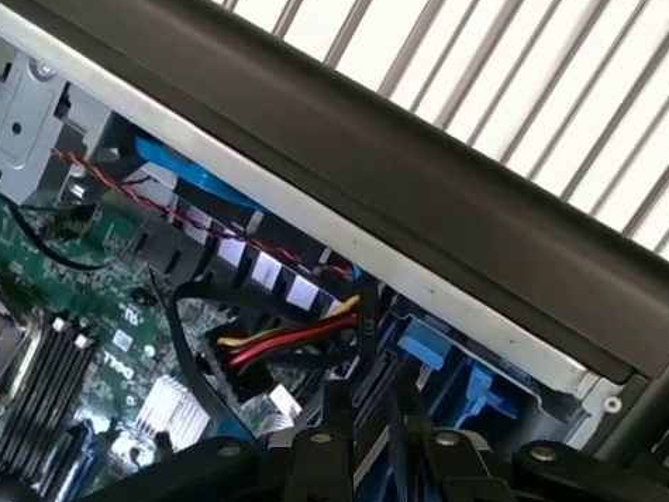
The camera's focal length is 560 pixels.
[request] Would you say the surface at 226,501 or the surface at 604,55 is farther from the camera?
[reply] the surface at 604,55
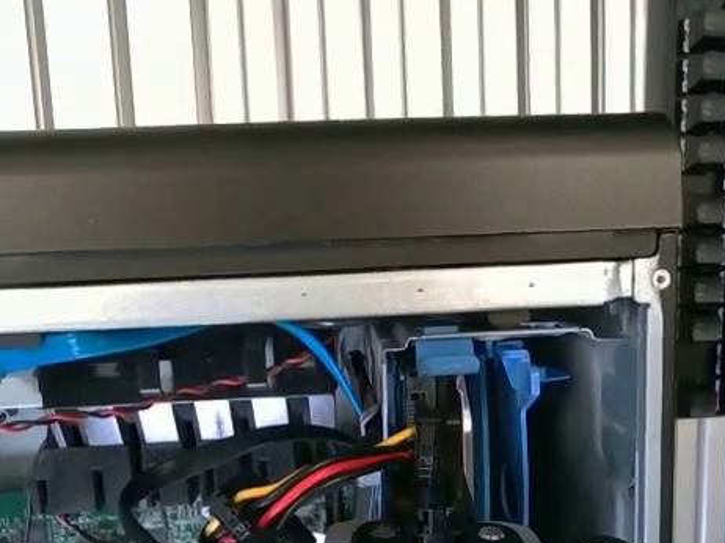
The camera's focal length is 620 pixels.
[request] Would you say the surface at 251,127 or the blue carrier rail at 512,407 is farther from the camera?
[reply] the blue carrier rail at 512,407
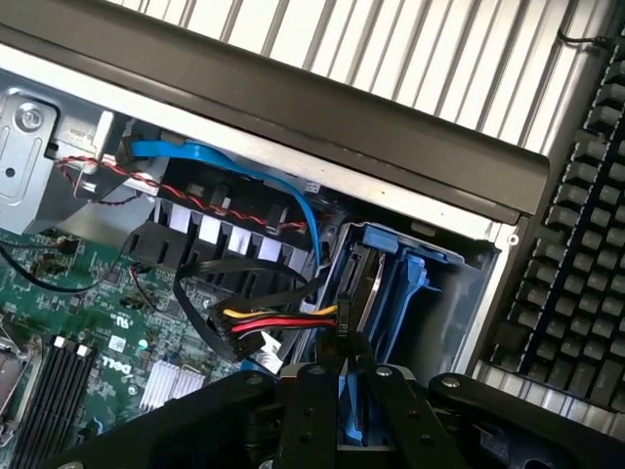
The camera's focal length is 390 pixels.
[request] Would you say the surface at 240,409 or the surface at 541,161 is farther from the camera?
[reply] the surface at 541,161
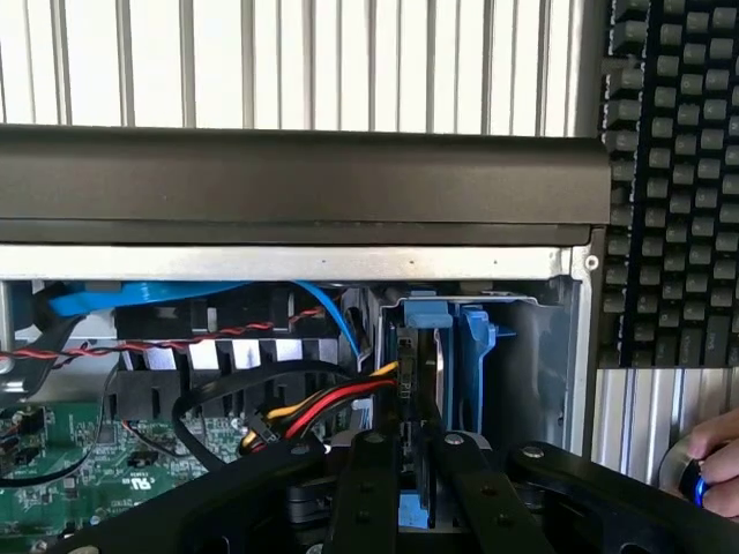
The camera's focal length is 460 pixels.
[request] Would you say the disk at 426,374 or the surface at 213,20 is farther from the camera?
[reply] the surface at 213,20
